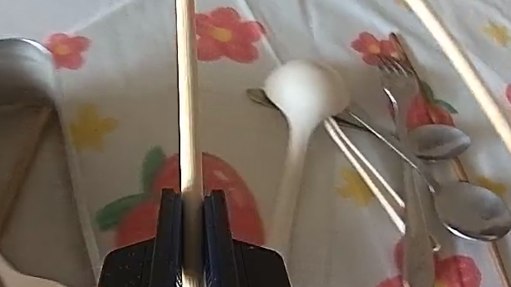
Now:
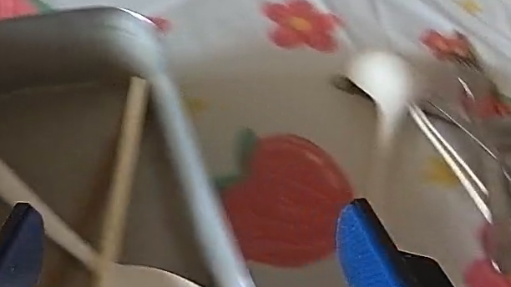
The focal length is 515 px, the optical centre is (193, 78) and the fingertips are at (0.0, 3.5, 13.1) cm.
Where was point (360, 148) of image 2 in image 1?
[270, 165]
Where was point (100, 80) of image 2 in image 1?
[21, 102]
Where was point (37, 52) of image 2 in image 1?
out of view
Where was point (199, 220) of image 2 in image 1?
[88, 238]
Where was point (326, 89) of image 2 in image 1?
[242, 103]
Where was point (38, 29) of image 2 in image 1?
out of view
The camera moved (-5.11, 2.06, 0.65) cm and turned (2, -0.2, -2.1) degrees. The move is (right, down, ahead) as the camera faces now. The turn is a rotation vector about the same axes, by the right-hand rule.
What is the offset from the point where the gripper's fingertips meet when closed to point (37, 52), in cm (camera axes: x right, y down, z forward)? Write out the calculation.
Match in image 1: out of view, so can't triangulate
Depth ≈ 26.0 cm
Right of the camera ≈ -8.1 cm
Down from the camera ≈ -1.4 cm
Offset = (right, down, depth) - fingertips = (-8.1, -1.4, 26.0) - (0.0, 3.5, 13.1) = (-8.1, -4.9, 12.9) cm
Between the fingers? no
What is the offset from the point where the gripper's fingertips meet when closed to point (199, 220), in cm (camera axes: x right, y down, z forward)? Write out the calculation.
Match in image 1: (88, 238)
Lens distortion: small
Corrected for the turn = (88, 238) rotated by (-2, 0.2, 2.1) degrees = (82, 254)
Shift in x = 82 - 199 = -117 px
Pixels from centre = 82 - 193 = -111 px
Depth = (focal length × move right - pixels from centre × move ahead) / shift = (515 × (-5.11) - (-111) × 0.65) / (-117) = (-2631.65 - (-72.15)) / (-117) = -2559.5 / (-117) = 21.9 cm
Right of the camera ≈ 0.3 cm
Down from the camera ≈ 6.2 cm
Offset = (right, down, depth) - fingertips = (0.3, 6.2, 21.9) - (0.0, 3.5, 13.1) = (0.3, 2.7, 8.8) cm
Between the fingers? no
